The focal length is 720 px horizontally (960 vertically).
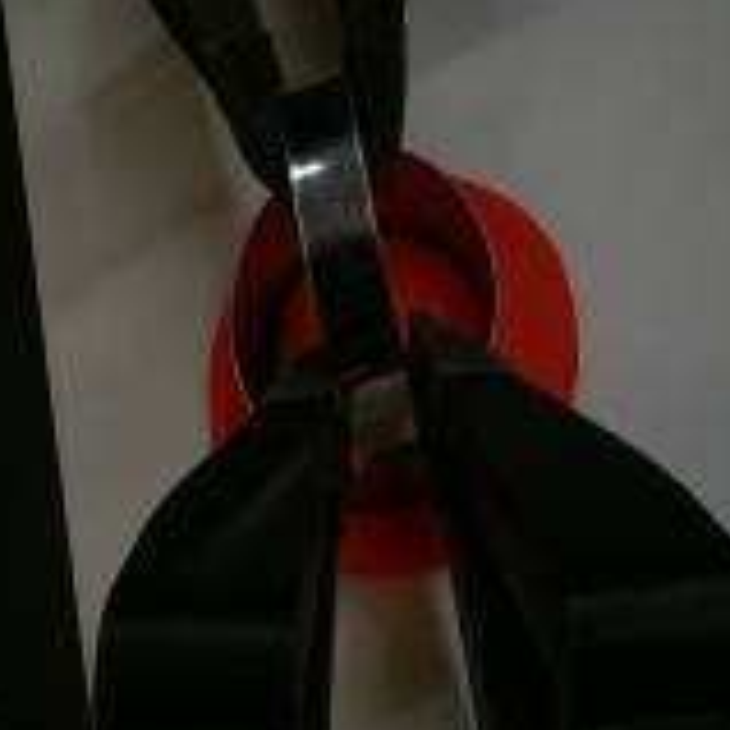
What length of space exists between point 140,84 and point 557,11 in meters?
0.112

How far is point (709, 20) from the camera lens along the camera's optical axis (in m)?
0.174

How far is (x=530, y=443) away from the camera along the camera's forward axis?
104mm

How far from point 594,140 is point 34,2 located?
165 mm

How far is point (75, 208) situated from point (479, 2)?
11.4 cm

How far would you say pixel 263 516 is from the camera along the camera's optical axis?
9.1cm

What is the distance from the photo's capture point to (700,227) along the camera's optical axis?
6.32 inches

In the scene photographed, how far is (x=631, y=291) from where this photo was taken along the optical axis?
0.520 feet

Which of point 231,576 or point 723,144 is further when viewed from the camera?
point 723,144

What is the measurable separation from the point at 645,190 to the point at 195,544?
124mm

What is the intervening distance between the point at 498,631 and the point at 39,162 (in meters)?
0.154

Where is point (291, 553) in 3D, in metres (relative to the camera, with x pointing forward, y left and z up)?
(0.084, 0.009, -0.016)

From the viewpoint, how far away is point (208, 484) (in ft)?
0.322

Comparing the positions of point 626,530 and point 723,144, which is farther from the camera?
point 723,144

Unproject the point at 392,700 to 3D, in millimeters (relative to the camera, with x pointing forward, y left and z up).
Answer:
(144, -5, -49)

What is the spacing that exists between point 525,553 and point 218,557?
36mm

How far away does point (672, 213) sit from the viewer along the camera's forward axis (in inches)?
6.38

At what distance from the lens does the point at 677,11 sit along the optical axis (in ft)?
0.576

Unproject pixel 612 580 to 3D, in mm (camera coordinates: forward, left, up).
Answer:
(76, -25, -17)

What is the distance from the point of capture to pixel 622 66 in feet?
0.571
